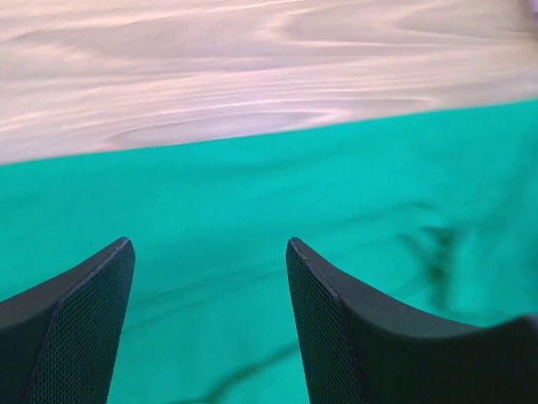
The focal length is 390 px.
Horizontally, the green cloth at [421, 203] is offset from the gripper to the right.
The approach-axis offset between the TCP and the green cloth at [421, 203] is 11.4 centimetres.
